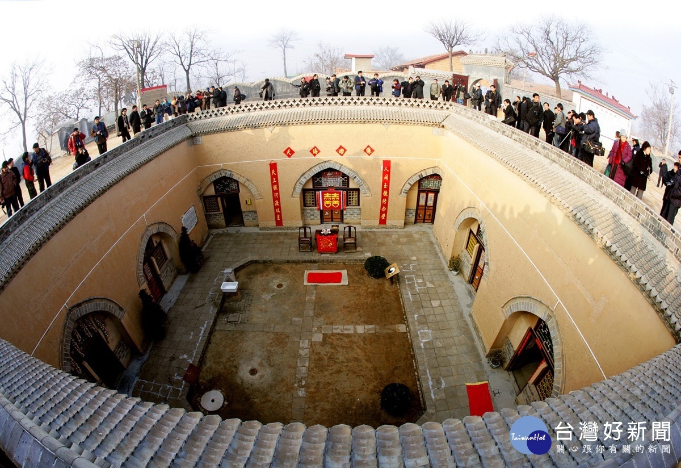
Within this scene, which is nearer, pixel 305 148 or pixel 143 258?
pixel 143 258

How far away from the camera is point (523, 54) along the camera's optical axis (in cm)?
3173

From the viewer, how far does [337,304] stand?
12586mm

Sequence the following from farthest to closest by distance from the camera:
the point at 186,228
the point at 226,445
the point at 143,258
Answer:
the point at 186,228
the point at 143,258
the point at 226,445

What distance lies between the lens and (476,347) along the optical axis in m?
10.9

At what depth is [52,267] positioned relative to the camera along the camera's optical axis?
7773 millimetres

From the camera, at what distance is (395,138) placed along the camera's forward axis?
14969 millimetres

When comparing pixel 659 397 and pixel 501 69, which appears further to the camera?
pixel 501 69

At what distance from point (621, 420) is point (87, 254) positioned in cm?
1024

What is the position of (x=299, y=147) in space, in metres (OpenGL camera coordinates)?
(-1.64, 3.47, -15.27)

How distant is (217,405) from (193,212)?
8.35 meters

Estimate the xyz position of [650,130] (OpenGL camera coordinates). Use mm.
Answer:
(40681, 13511, -49625)

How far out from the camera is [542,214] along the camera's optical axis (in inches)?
324

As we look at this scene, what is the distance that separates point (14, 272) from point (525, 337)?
10.7 metres

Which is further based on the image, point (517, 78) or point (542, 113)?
point (517, 78)

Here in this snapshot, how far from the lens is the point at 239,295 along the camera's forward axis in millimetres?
12969

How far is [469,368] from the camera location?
10219mm

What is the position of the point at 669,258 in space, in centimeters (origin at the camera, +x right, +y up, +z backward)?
(491, -37, -564)

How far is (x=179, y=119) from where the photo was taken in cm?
1490

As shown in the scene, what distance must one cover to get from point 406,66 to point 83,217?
1319 inches

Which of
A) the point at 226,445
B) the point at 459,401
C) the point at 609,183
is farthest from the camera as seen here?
the point at 459,401

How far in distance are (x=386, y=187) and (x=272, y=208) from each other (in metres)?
5.00

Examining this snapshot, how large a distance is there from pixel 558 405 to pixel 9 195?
38.9ft
